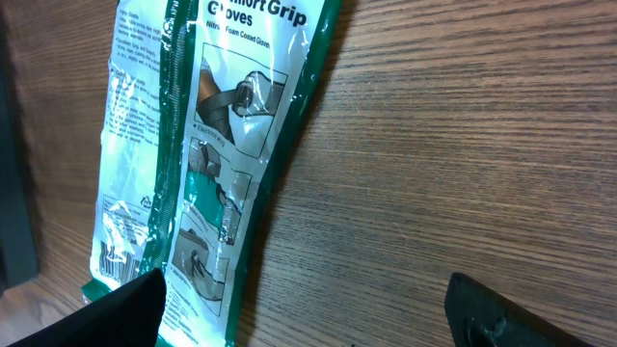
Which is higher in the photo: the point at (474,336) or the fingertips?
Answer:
the fingertips
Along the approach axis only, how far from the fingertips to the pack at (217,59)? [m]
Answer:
approximately 0.080 m
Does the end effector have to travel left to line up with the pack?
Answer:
yes
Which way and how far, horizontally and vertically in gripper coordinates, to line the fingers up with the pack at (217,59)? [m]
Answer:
left: 0.041 m, up: 0.059 m
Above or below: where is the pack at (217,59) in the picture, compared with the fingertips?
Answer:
above
